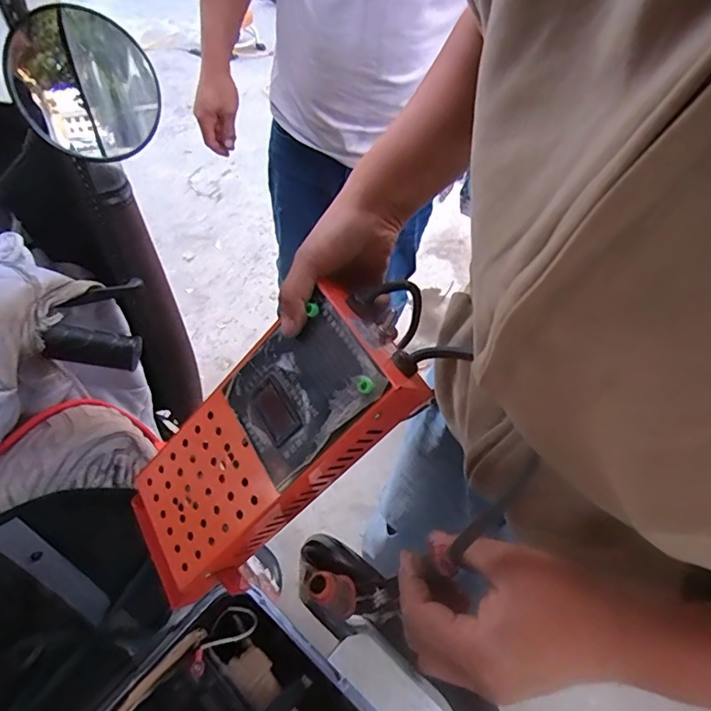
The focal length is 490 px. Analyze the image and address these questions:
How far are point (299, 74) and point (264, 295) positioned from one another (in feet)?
3.581

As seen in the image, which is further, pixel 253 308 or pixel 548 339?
pixel 253 308

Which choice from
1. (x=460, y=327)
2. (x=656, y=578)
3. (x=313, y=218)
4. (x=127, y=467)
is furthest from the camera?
(x=313, y=218)

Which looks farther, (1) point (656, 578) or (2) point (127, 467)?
(2) point (127, 467)

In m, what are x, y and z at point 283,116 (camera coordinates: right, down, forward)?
(-0.131, -0.435, 0.883)

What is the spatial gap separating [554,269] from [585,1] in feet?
0.331

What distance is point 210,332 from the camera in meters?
1.723

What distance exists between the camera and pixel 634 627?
241 mm

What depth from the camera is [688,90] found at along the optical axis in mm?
130

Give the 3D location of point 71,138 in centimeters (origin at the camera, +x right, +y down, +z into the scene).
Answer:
(-53.0, -40.6, 90.7)

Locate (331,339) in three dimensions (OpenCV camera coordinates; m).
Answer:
(-0.017, -0.011, 0.338)

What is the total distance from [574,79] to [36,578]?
596 mm

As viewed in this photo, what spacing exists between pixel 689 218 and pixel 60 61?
96.7cm

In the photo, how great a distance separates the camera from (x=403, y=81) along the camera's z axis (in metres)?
0.725

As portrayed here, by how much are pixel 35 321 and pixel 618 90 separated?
1.512 feet

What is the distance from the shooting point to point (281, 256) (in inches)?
42.90

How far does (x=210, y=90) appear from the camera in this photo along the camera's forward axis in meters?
0.838

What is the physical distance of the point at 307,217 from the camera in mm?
1112

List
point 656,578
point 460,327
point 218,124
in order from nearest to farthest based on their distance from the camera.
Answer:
point 656,578
point 460,327
point 218,124

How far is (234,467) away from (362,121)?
0.624 meters

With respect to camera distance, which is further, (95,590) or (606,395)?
(95,590)

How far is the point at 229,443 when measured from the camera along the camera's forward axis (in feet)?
1.231

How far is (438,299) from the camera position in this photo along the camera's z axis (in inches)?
73.75
